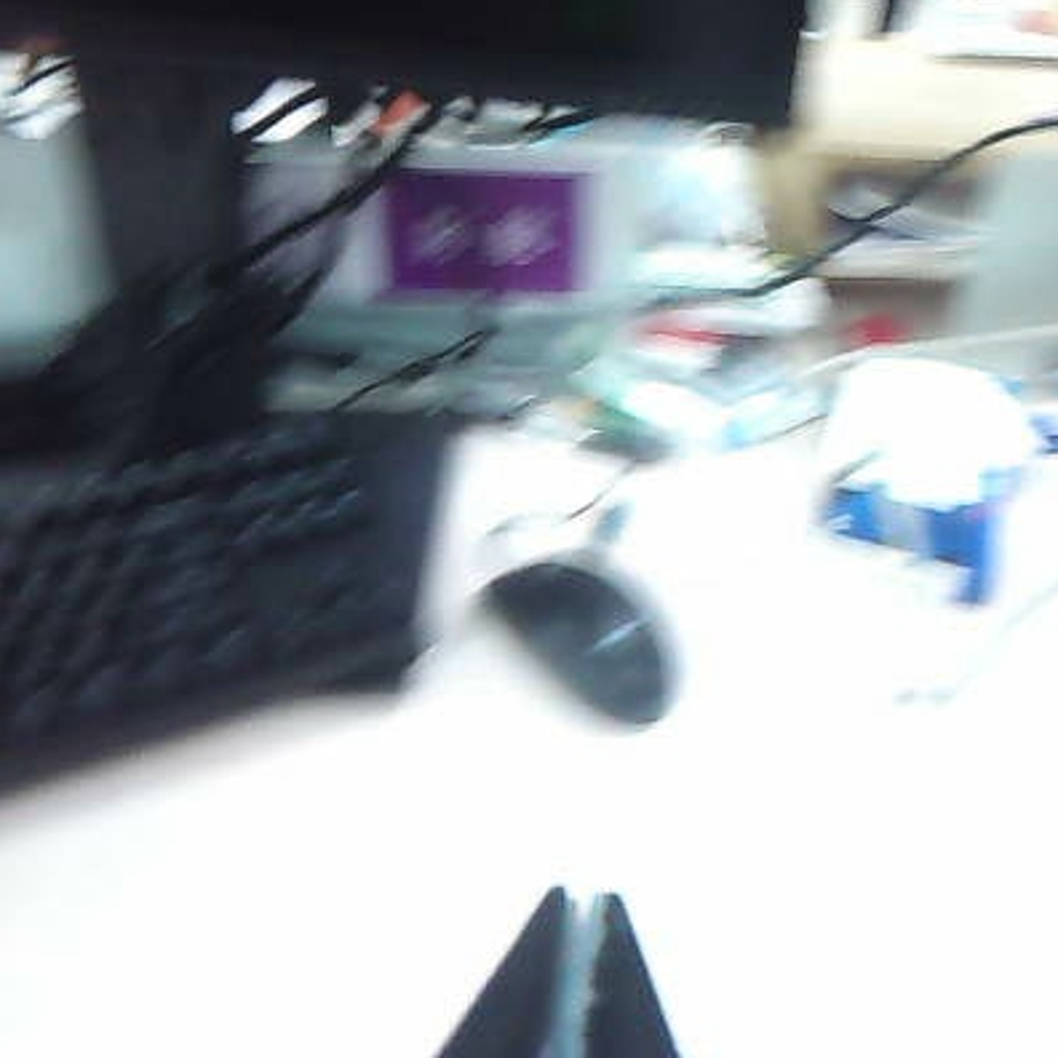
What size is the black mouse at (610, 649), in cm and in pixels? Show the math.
Physical size ≈ 9.5 cm
Opposite edges: (529, 564), (667, 709)
Size in the image = sqrt((667 - 529)^2 + (709 - 564)^2) = 200 px
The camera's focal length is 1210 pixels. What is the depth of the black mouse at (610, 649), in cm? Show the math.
Distance = focal length * physical size / size in the image = 1210 * 9.5 / 200 = 57.5 cm
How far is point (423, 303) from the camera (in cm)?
65.8
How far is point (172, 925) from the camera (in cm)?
44.1
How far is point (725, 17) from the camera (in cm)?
43.4
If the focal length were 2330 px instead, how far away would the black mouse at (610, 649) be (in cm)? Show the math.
Distance = focal length * physical size / size in the image = 2330 * 9.5 / 200 = 110.7 cm
